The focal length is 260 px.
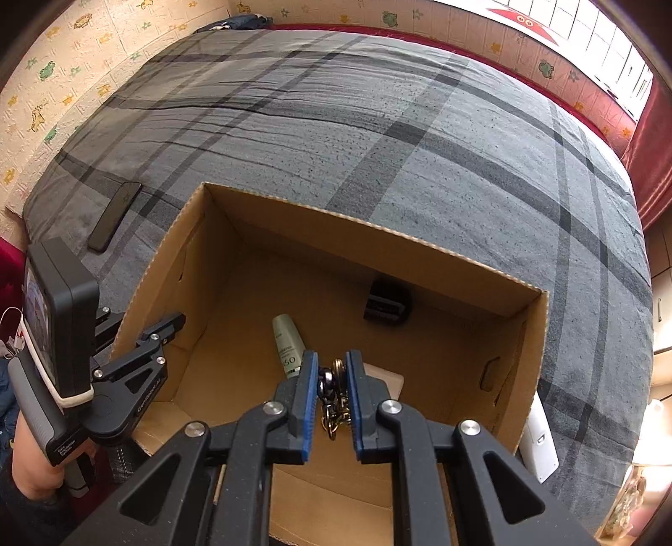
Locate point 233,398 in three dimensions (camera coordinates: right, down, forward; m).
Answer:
(-0.101, 0.110, 0.238)

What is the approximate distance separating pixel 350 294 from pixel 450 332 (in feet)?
0.368

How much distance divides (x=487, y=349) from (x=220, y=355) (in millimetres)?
269

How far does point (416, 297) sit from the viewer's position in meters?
0.241

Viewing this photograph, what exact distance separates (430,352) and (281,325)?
14.9 cm

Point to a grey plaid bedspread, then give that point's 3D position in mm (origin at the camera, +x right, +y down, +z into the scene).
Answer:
(378, 126), at (78, -272, 360)

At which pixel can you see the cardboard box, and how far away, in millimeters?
[378, 244], 179 millimeters

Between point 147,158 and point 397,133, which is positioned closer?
point 397,133

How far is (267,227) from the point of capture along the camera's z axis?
21.9cm

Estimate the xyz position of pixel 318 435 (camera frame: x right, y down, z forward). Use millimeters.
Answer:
(-12, 138, 221)

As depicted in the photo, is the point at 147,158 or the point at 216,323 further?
the point at 147,158

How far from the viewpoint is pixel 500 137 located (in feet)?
1.158

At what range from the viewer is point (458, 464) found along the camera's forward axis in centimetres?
5.6

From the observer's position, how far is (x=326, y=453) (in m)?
0.215

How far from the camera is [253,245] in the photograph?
287 millimetres

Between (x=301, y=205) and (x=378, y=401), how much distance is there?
14.2cm

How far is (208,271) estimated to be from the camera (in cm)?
24.8

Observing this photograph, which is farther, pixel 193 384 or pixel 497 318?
pixel 193 384

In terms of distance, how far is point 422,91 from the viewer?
0.401m
